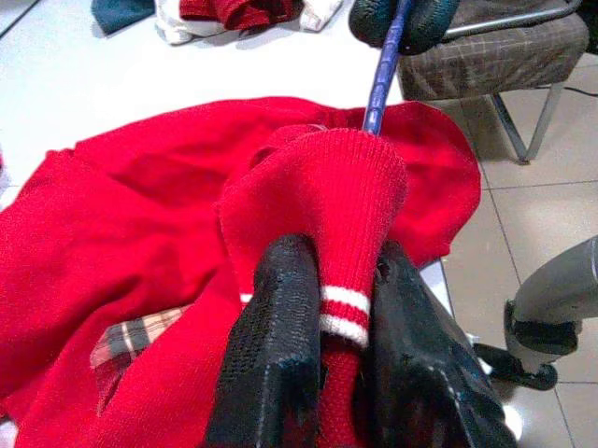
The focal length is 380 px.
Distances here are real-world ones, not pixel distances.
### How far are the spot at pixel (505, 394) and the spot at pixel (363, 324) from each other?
Around 95.0 cm

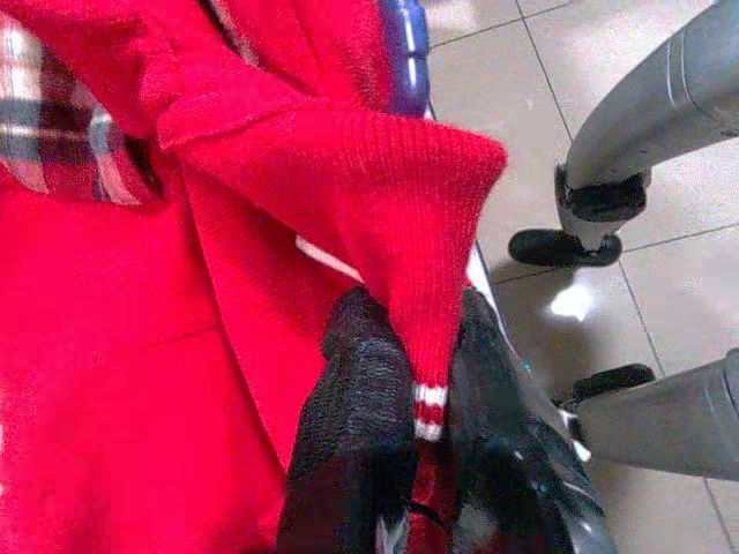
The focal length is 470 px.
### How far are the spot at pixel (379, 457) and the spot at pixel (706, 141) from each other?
Around 43.5 cm

